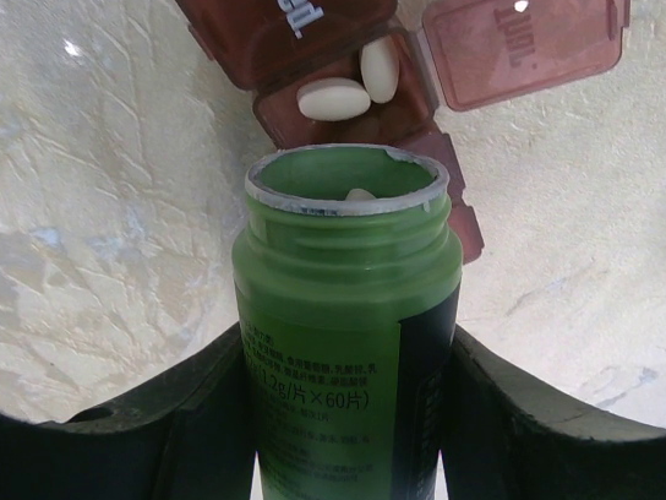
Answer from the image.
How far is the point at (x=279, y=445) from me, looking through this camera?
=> 10.6 centimetres
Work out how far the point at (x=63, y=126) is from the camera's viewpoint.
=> 13.0 centimetres
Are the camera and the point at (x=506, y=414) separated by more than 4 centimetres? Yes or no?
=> yes
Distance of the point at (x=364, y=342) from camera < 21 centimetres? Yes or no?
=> yes
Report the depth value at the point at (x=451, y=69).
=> 10.8 centimetres
